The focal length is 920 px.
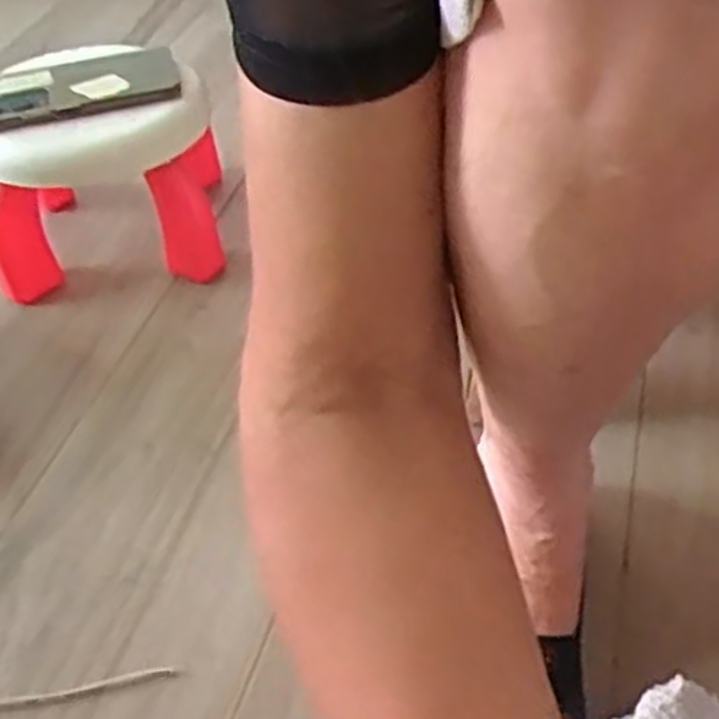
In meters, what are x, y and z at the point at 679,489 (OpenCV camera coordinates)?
(0.216, 0.088, 0.619)

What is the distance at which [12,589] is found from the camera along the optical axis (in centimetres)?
58.8

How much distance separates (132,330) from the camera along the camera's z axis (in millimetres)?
763

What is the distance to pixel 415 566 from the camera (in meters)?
0.278

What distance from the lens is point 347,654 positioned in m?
0.268

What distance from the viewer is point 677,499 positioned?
61.4cm

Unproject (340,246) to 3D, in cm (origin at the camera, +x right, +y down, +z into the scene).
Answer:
(-0.5, -3.3, 26.6)

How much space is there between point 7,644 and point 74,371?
0.238 meters

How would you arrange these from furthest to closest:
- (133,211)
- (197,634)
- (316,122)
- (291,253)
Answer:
(133,211) > (197,634) > (291,253) > (316,122)

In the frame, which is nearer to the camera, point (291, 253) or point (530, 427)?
point (291, 253)

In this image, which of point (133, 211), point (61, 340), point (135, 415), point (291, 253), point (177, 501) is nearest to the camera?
point (291, 253)

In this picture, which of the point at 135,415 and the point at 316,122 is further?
the point at 135,415

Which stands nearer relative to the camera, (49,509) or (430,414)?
(430,414)

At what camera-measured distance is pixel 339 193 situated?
0.833 feet

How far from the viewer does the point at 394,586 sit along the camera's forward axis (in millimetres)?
272

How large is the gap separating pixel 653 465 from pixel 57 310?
1.635ft

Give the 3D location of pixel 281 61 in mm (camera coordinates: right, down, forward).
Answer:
(-21, -78, 239)

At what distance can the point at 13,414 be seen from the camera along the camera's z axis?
689 millimetres

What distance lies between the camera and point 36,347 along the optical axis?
755 millimetres

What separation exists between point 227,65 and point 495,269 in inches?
38.56

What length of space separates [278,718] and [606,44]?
436mm

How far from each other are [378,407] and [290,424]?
2.9 cm

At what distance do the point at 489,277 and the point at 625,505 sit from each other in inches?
15.27
